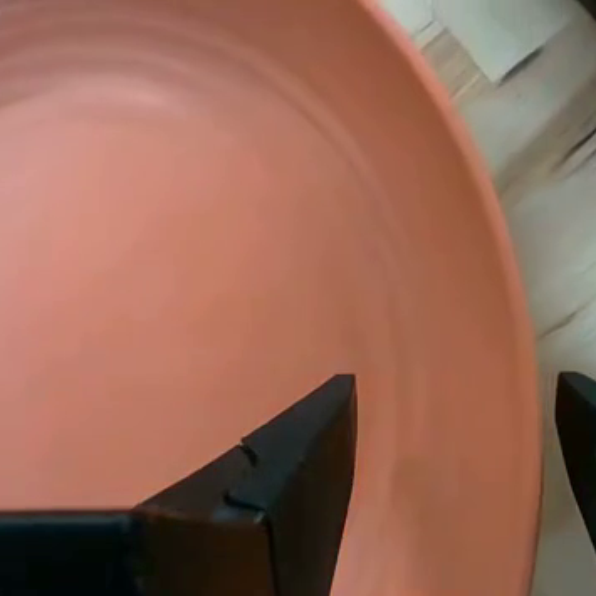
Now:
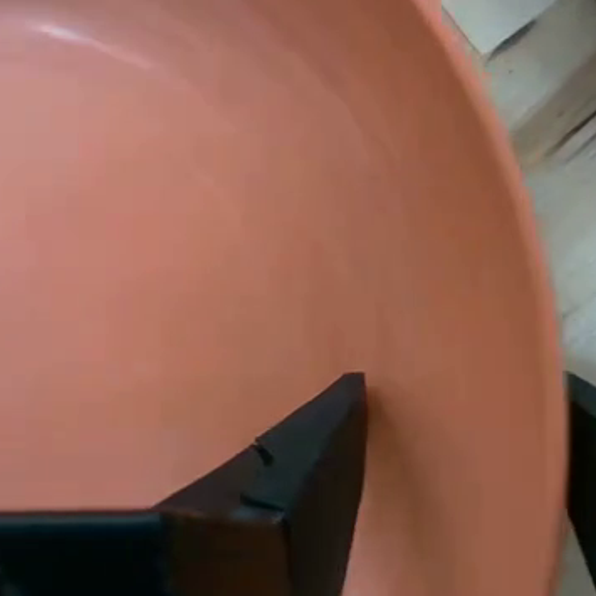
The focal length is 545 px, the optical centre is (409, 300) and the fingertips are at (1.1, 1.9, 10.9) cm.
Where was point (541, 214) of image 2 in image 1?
[545, 224]
